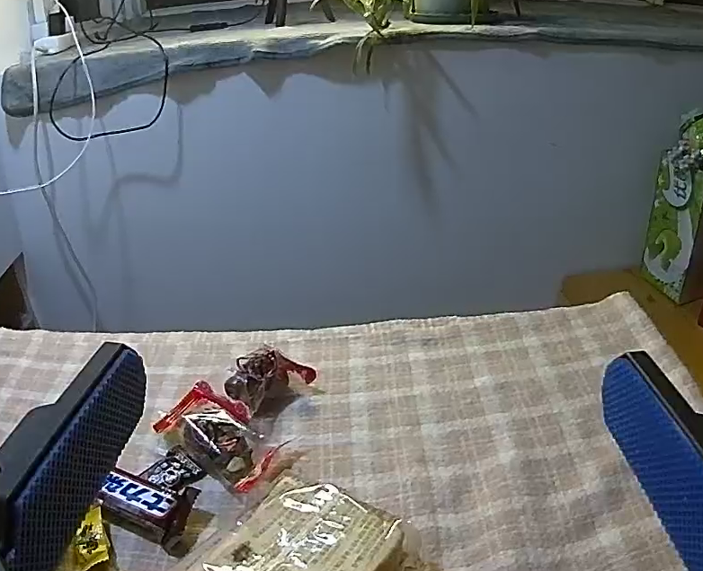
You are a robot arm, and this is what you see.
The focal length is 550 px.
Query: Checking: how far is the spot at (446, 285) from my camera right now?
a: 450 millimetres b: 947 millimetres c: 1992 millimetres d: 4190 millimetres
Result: b
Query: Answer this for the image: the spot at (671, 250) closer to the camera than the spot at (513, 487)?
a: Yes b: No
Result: b
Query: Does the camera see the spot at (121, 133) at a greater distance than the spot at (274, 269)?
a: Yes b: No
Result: b
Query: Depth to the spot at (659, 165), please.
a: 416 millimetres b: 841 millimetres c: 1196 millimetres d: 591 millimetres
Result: b
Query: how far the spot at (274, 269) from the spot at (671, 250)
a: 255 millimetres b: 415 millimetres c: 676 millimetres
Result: c
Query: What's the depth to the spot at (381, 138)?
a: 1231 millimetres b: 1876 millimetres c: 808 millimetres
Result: c
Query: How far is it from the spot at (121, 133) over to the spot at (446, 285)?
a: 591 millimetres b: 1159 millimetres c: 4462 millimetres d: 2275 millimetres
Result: a
